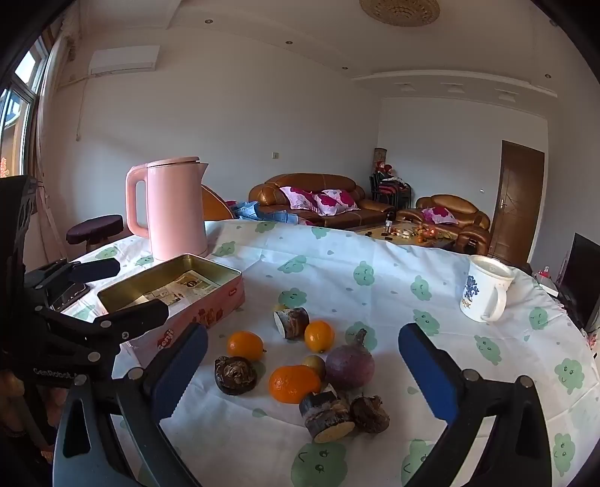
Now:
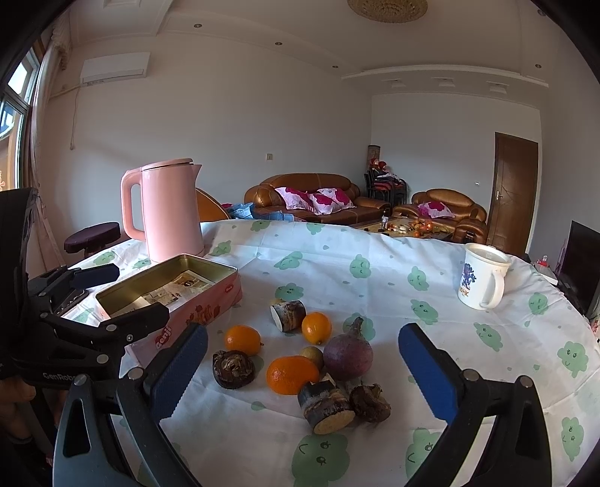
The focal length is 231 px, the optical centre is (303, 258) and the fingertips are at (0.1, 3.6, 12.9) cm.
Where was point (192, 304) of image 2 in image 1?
[196, 307]
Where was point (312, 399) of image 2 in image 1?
[314, 410]
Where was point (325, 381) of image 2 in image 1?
[327, 392]
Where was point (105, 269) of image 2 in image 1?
[105, 263]
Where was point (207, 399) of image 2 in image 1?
[208, 404]
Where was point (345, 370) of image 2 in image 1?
[347, 381]
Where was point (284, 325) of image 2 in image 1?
[287, 332]
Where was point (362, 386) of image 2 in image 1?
[363, 398]
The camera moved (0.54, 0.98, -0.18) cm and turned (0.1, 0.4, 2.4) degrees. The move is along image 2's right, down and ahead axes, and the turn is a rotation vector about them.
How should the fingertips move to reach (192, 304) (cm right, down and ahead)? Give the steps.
In image 1: (196, 307)
Lens distortion: too large to triangulate
Estimated depth ≈ 25.6 cm
Right of the camera ≈ -13.5 cm
Down from the camera ≈ 5.7 cm
Offset = (right, down, depth) - fingertips = (-13.5, 5.7, 25.6) - (0.1, 3.6, 12.9) = (-13.6, 2.1, 12.7) cm
Between the fingers? no
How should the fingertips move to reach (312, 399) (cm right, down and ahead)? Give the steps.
In image 1: (314, 410)
Lens distortion: too large to triangulate
Estimated depth ≈ 15.5 cm
Right of the camera ≈ 0.7 cm
Down from the camera ≈ 11.0 cm
Offset = (right, down, depth) - fingertips = (0.7, 11.0, 15.5) - (0.1, 3.6, 12.9) = (0.6, 7.4, 2.6) cm
Between the fingers? no
